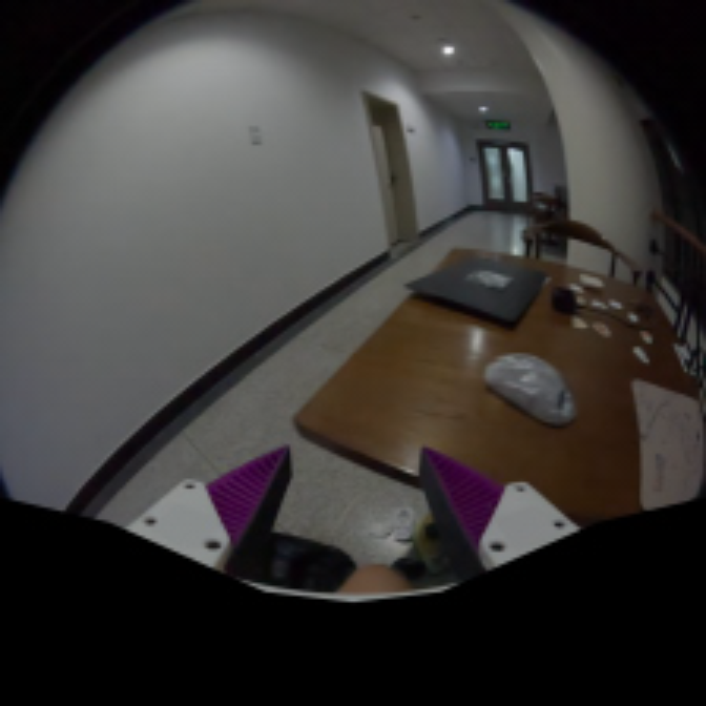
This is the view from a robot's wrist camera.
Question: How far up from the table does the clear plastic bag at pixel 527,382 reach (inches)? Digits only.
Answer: 1.2

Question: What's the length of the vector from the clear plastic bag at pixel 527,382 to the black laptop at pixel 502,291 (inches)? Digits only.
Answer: 11.1

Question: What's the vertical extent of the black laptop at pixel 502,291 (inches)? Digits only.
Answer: 0.6

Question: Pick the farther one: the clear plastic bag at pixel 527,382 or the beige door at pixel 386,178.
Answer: beige door

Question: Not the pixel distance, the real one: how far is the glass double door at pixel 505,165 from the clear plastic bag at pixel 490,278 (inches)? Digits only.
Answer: 264.5

